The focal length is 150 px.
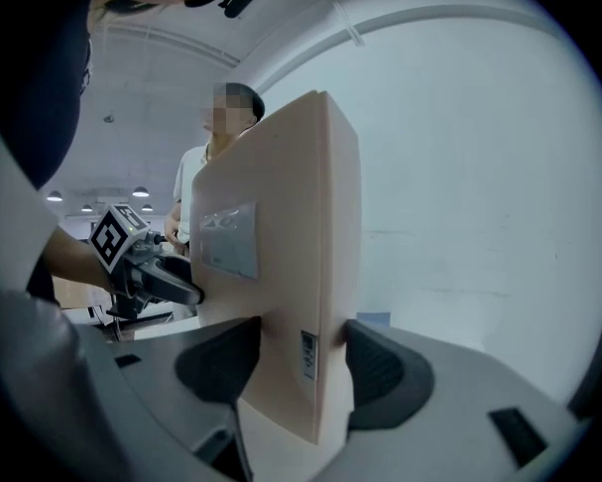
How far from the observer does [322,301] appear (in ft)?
0.222

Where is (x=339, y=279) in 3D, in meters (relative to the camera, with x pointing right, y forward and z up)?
(0.019, 0.072, -0.019)

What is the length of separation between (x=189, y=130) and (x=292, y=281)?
4549 mm

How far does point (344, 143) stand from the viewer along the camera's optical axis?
0.244 feet

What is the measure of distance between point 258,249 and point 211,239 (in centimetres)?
6.1

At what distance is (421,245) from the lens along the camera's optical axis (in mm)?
346

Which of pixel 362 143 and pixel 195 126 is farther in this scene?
pixel 195 126

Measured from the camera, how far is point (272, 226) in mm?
82

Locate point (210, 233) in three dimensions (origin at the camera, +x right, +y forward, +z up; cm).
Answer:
(-8.0, 12.2, 0.7)

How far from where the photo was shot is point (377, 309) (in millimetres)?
422

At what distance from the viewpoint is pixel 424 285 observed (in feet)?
1.101

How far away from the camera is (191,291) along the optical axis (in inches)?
5.78

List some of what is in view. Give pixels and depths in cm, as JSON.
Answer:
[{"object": "pale label", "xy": [230, 240], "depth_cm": 10.6}, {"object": "small printed sticker", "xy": [307, 355], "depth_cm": 7.4}]

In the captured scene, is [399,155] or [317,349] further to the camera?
[399,155]

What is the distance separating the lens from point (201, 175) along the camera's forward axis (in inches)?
5.04

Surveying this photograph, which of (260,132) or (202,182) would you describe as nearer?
(260,132)

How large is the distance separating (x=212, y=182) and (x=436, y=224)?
488 mm

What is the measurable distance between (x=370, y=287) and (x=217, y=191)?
0.478 meters
